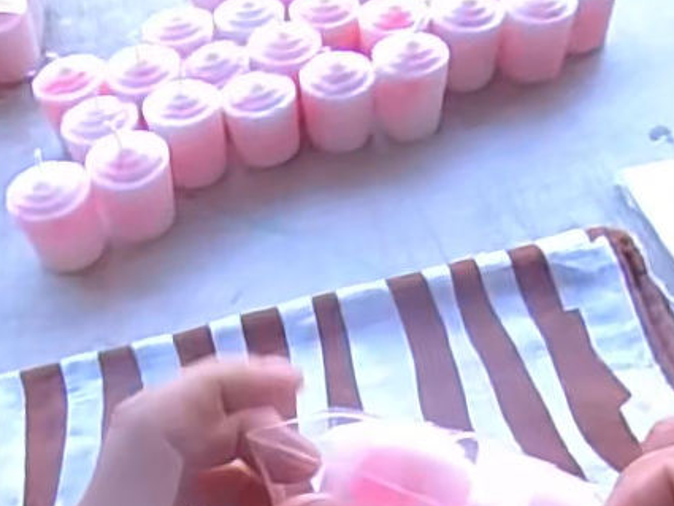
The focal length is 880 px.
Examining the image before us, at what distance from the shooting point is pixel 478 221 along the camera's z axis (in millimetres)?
405

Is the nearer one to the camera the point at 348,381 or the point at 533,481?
the point at 533,481

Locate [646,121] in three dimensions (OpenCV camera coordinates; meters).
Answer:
(0.153, -0.065, 0.450)

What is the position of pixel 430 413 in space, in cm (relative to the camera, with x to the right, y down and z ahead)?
(3.6, 6.1, 33.8)

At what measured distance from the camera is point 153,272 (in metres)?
0.396

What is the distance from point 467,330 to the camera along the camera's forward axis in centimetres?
35.7

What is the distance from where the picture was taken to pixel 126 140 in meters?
0.380

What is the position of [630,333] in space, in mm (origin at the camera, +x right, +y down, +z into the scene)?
(116, 32, 354)

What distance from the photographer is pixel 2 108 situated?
48.3cm

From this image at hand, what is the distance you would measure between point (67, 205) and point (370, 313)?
137 mm

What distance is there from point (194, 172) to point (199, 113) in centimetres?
2.7

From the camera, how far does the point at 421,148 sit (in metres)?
0.445

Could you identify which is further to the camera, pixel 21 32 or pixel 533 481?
pixel 21 32

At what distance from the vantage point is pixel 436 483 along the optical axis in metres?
0.205

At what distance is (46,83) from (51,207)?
82 mm

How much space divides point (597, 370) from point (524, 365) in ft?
0.091

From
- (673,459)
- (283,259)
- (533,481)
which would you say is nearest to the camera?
(673,459)

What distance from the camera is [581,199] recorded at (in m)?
0.412

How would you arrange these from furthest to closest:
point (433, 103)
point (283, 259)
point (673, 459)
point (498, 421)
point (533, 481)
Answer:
1. point (433, 103)
2. point (283, 259)
3. point (498, 421)
4. point (533, 481)
5. point (673, 459)

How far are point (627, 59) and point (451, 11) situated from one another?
105 millimetres

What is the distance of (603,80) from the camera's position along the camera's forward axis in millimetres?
473

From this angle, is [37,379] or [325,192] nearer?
[37,379]

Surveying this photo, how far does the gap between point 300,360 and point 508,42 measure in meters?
0.206
